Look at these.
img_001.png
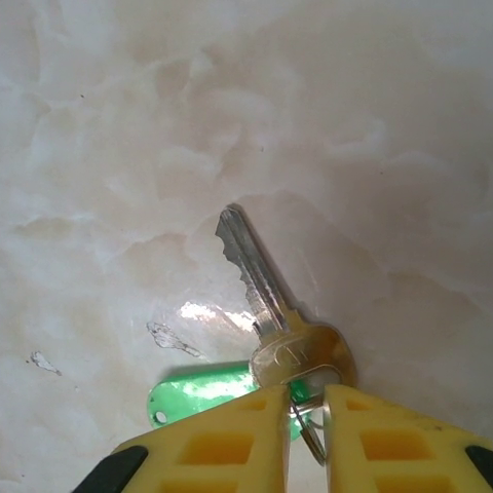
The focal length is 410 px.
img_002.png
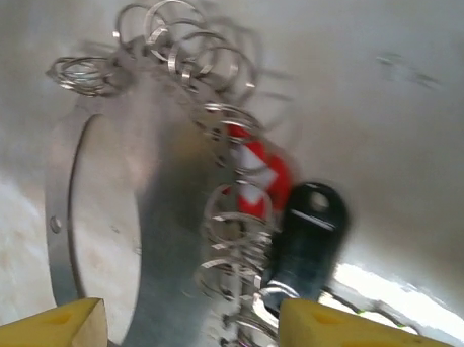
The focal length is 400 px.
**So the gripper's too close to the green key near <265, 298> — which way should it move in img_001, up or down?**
down

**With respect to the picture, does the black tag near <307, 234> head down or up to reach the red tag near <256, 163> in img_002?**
up

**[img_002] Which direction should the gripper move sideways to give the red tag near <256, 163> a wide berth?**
left

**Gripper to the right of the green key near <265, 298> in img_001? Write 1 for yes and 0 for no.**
1

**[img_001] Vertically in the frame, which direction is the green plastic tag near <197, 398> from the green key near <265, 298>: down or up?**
down

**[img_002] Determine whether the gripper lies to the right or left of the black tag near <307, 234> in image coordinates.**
left

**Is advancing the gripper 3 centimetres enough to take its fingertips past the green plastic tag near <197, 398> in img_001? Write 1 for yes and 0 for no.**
1

